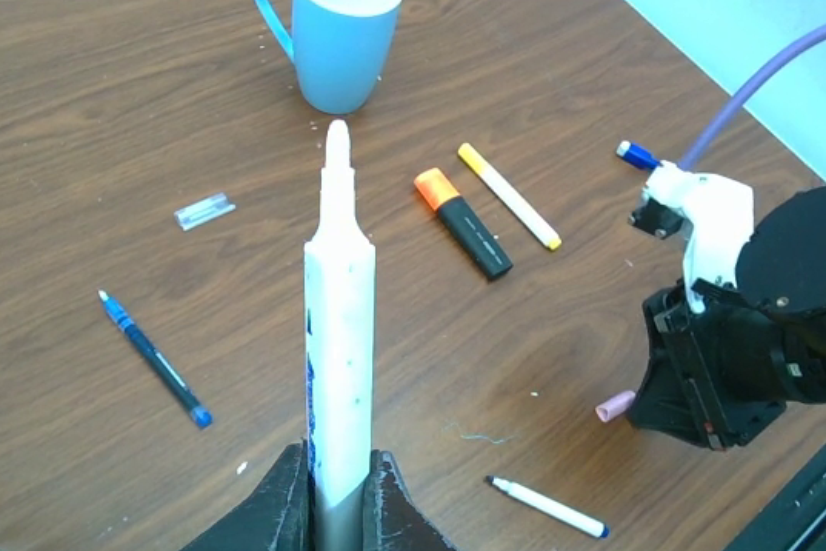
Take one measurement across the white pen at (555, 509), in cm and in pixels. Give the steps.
Actual span ≈ 8.9 cm
Opposite edges: (485, 477), (608, 534)
Apparent span = √((608 − 485)² + (534 − 477)²) = 136 px
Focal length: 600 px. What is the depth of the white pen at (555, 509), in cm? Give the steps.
Distance from the camera = focal length × actual span / apparent span = 600 × 8.9 / 136 = 39.3 cm
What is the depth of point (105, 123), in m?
0.473
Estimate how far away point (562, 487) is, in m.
0.409
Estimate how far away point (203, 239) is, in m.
0.443
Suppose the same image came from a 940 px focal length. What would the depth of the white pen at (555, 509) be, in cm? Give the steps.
Distance from the camera = focal length × actual span / apparent span = 940 × 8.9 / 136 = 61.5 cm
